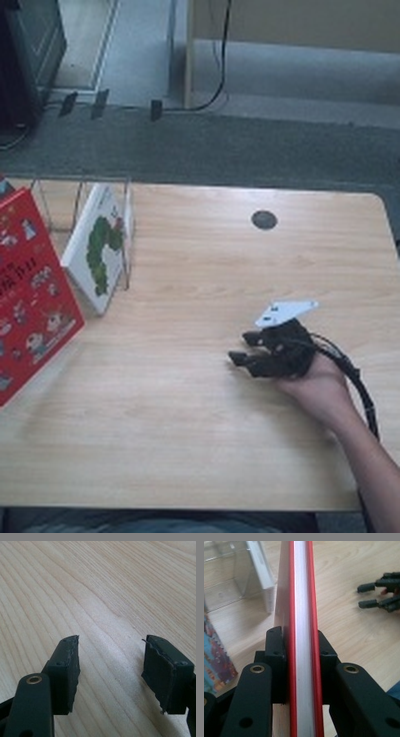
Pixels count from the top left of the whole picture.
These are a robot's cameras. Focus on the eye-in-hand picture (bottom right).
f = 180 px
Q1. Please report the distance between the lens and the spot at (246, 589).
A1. The depth is 13.4 inches.

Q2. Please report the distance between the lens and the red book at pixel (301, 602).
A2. The depth is 3.4 inches.

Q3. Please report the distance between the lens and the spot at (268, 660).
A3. The depth is 3.2 inches.

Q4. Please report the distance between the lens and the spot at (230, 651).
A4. The depth is 12.6 inches.

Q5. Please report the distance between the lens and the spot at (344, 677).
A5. The depth is 2.9 inches.

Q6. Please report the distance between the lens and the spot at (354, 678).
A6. The depth is 2.9 inches.

